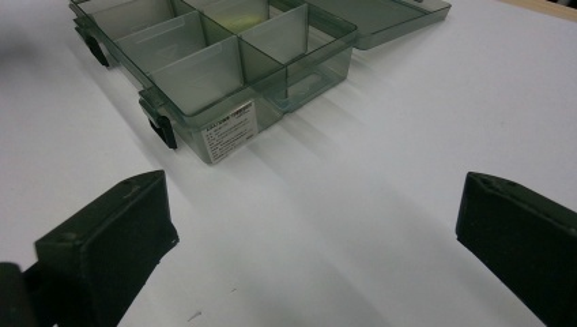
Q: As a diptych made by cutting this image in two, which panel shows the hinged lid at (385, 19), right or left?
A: right
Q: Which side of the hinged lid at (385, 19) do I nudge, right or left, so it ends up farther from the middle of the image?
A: left
